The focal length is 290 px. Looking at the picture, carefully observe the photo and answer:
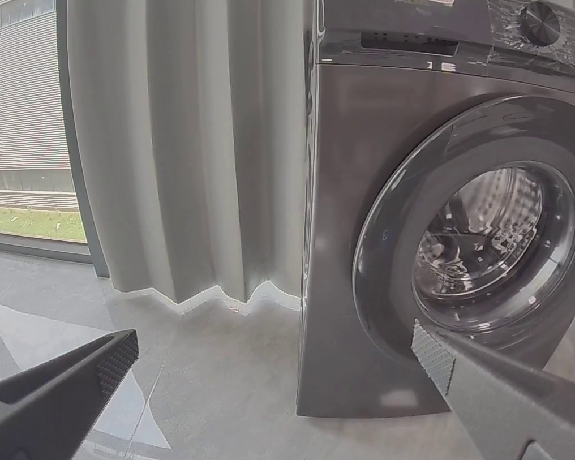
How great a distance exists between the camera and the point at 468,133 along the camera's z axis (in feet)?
0.996

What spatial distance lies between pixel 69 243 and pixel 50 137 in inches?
19.88

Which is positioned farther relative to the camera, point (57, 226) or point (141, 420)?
point (57, 226)

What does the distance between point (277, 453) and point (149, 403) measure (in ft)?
1.070

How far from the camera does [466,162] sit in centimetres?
32.7

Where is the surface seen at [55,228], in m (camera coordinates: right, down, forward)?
(-1.168, 0.031, 1.238)

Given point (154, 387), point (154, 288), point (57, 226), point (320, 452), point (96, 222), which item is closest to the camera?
point (320, 452)

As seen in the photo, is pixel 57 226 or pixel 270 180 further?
pixel 57 226

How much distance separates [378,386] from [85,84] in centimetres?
103.6

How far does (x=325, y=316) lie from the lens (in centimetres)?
47.8

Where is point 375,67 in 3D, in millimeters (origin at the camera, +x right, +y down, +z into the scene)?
(106, -188, 306)

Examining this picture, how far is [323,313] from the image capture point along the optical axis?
0.474m

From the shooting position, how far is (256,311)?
0.973 meters

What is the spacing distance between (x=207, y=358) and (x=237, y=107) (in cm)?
68.4

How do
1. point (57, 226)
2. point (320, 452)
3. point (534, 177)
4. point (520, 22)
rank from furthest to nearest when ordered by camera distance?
point (57, 226) → point (320, 452) → point (534, 177) → point (520, 22)

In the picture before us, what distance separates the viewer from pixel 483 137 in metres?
0.306

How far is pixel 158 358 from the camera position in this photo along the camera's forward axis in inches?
30.23

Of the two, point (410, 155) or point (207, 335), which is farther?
point (207, 335)

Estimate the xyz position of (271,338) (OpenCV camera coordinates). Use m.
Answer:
(-0.046, 0.326, 0.868)

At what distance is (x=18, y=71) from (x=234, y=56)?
109.1 cm

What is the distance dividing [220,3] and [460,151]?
25.01 inches

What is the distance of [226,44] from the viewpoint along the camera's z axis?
605mm

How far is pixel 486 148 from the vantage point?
1.037 feet
